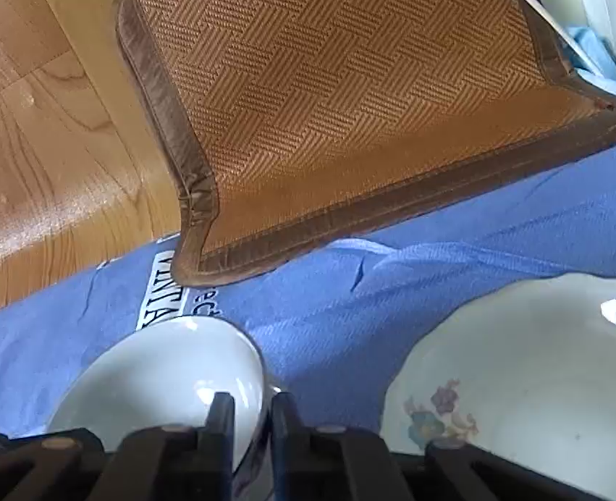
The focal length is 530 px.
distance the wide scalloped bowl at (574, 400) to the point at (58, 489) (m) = 0.150
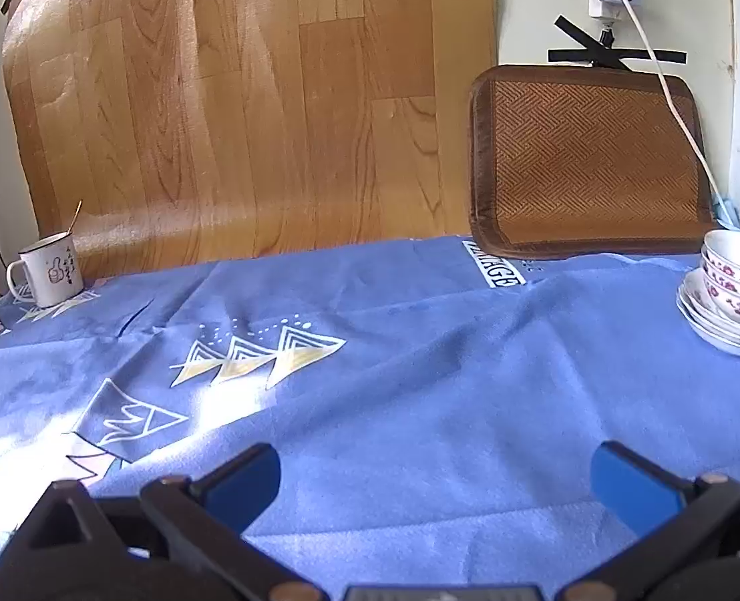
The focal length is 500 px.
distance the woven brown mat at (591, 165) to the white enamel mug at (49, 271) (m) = 0.758
